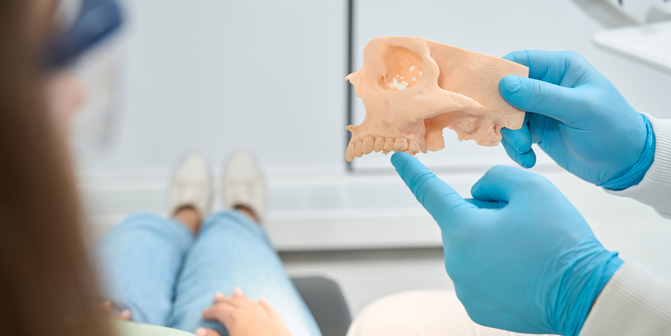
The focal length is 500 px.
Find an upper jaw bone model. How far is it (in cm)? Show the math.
Pixel: (429, 96)
Edge pixels: (358, 96), (527, 76)
Size in the image = √((527 − 358)² + (96 − 76)²) = 170 px
Physical size ≈ 15.5 cm
Distance from the camera = focal length × physical size ÷ size in the image = 500 × 15.5 ÷ 170 = 45.6 cm
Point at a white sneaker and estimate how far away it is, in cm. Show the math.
Pixel: (244, 184)
Edge pixels: (233, 154), (259, 221)
Size in the image = √((259 − 233)² + (221 − 154)²) = 72 px
Physical size ≈ 14.3 cm
Distance from the camera = focal length × physical size ÷ size in the image = 500 × 14.3 ÷ 72 = 99.3 cm
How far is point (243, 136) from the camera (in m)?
1.066
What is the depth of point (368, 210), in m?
0.938
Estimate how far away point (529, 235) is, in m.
0.372
